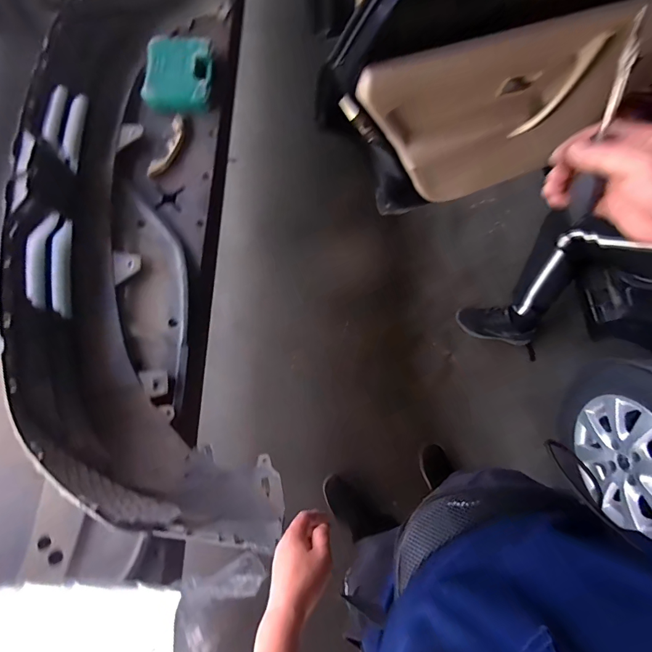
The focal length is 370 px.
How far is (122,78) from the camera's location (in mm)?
1216

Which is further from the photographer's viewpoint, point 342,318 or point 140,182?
point 342,318

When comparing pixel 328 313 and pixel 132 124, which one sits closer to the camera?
pixel 132 124

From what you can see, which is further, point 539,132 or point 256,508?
point 539,132

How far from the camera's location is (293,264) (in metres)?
1.570

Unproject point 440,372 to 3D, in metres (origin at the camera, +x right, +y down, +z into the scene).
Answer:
(0.457, 0.185, 1.475)

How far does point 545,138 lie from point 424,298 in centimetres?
66.5

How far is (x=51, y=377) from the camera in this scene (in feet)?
2.571

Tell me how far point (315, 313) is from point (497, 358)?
29.15 inches

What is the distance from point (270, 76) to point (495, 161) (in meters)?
0.961

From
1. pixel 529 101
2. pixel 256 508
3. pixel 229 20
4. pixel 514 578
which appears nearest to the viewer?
pixel 514 578

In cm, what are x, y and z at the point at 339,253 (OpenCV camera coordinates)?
(6.0, -31.1, 159.4)

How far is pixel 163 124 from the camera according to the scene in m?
1.117

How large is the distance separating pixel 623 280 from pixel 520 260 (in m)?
0.444

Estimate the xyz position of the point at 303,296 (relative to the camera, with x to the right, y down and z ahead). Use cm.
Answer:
(-9.4, -12.5, 155.7)

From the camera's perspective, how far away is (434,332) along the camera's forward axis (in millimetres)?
1492

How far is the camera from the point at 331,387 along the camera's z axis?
1509 mm

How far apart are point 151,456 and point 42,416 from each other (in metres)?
0.221

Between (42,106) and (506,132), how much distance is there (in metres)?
1.291

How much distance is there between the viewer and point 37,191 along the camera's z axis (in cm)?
90.0

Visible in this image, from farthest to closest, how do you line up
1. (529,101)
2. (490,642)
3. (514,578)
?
1. (529,101)
2. (514,578)
3. (490,642)

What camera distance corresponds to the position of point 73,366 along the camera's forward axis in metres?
0.822

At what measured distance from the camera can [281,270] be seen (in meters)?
1.558
